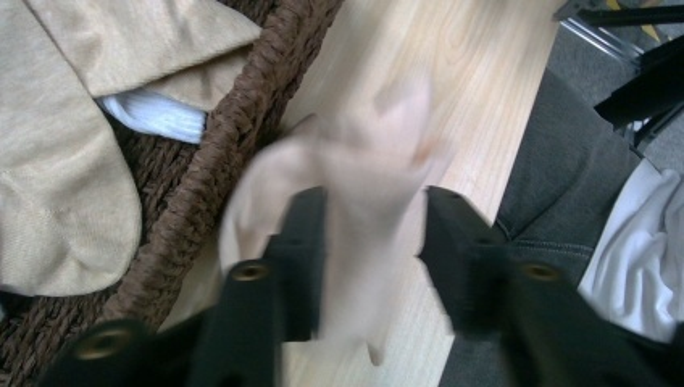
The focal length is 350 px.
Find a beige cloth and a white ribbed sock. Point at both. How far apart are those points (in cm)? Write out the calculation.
Beige cloth: at (65, 162), depth ≈ 15.8 cm
White ribbed sock: at (152, 116), depth ≈ 17.1 cm
Offset across the image ≈ 4.0 cm
Depth offset = 17.1 - 15.8 = 1.3 cm
Straight-line distance = √(offset across the image² + depth offset²) = √(4.0² + 1.3²) = 4.2 cm
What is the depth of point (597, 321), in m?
0.056
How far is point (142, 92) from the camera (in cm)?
17.0
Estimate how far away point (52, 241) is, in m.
0.155
